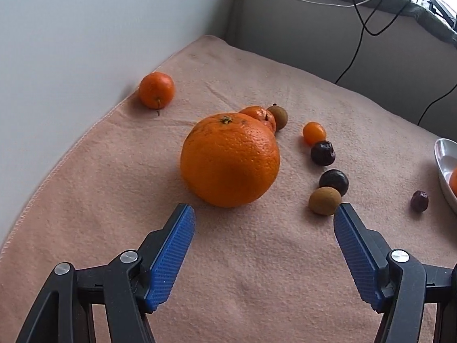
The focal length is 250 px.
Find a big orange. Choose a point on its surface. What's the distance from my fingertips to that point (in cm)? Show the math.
Where the fingertips would meet: pixel (263, 206), depth ~ 13.1 cm
Big orange: pixel (230, 159), depth ~ 15.4 cm
Forward = object depth - fingertip depth = 15.4 - 13.1 = 2.3 cm
Right of the fingertips ~ -2.1 cm
Down from the fingertips ~ -2.4 cm
Straight-line distance = sqrt(forward**2 + right**2 + down**2) = sqrt(2.3**2 + (-2.1)**2 + (-2.4)**2) = 3.9 cm
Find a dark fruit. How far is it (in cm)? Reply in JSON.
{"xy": [419, 200], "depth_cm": 23.2}
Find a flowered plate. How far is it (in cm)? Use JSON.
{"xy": [445, 152], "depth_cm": 31.8}
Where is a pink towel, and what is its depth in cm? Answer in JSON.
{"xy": [269, 278], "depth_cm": 15.0}
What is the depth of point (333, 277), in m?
0.160
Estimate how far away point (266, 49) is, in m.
0.520
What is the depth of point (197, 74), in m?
0.295
